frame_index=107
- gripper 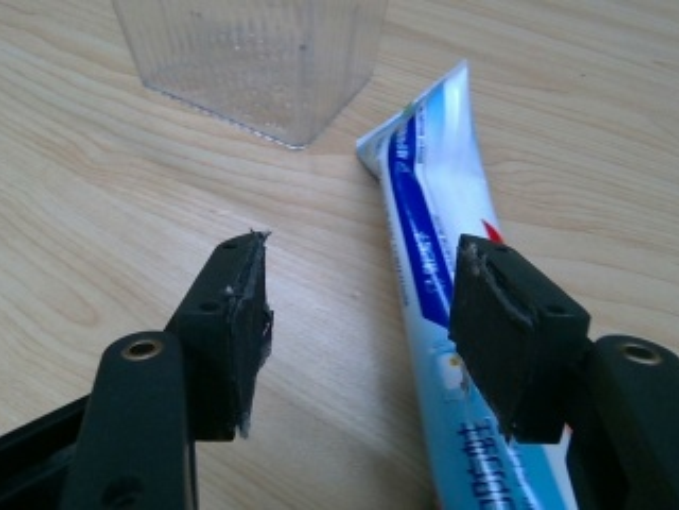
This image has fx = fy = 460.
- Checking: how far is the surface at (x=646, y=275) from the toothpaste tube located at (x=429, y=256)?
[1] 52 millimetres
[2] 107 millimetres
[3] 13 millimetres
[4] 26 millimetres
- 2
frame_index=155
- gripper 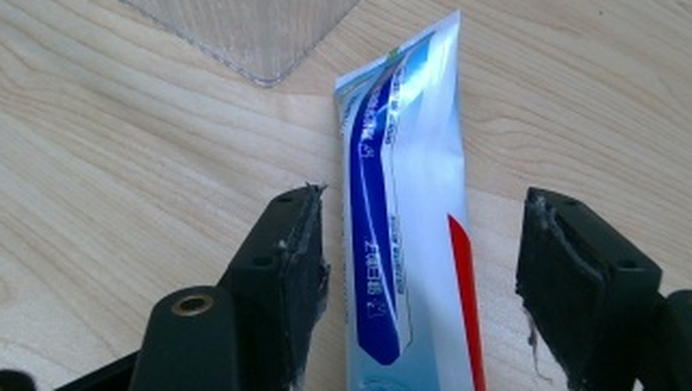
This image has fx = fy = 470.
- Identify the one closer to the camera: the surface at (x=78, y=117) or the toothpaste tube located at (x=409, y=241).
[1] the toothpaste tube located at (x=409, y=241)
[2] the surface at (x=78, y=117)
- 1
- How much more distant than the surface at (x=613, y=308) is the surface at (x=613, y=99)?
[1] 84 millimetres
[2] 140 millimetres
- 2
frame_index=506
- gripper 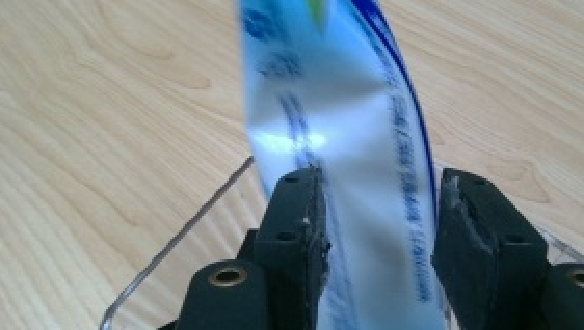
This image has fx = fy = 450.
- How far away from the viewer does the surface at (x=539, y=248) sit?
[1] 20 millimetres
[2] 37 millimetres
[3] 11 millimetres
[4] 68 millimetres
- 4
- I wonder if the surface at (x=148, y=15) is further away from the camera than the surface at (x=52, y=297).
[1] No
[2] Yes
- 2
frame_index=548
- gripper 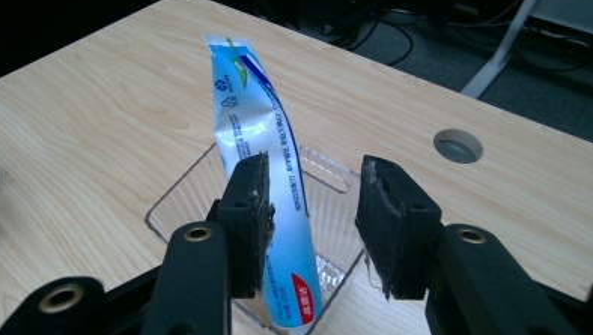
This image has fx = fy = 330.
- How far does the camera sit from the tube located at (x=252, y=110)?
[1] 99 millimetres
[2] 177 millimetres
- 2
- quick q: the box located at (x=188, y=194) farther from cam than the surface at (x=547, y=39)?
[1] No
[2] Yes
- 1
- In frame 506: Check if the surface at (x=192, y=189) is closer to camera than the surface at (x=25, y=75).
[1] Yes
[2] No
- 1
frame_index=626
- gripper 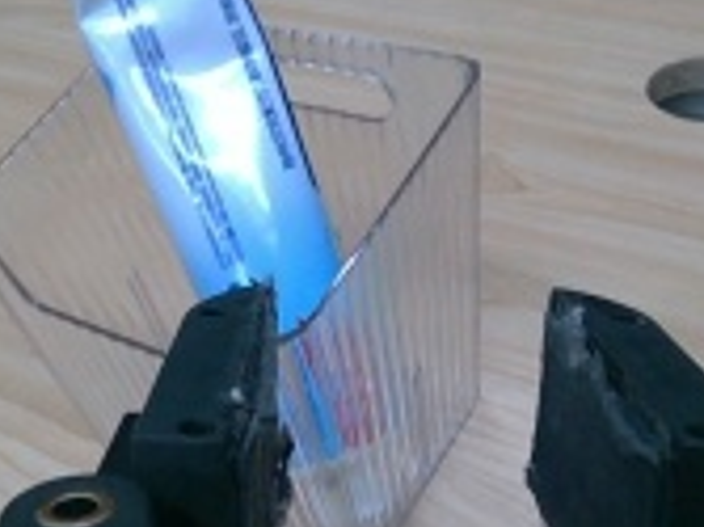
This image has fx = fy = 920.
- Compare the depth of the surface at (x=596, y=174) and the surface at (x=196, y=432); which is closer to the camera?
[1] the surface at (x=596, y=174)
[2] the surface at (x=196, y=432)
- 2
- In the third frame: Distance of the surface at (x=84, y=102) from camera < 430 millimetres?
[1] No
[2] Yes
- 2
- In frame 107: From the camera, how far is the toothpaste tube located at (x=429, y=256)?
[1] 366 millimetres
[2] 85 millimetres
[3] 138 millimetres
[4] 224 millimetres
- 3
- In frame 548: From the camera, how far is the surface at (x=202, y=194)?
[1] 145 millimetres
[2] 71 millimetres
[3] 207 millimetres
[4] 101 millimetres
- 3
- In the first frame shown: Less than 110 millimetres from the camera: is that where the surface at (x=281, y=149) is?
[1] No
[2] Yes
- 1
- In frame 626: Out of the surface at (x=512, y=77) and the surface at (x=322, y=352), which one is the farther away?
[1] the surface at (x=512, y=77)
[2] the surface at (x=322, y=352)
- 1
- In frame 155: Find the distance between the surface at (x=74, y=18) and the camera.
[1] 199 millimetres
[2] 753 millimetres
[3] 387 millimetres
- 1
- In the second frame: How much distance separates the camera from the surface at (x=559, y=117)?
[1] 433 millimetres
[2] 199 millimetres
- 2
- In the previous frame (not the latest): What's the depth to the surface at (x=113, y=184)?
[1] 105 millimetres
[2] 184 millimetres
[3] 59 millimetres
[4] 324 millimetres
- 4
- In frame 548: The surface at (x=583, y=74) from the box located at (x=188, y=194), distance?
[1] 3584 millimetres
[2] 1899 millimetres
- 2
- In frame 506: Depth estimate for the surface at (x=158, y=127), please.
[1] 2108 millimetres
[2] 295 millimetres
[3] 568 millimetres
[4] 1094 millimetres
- 2
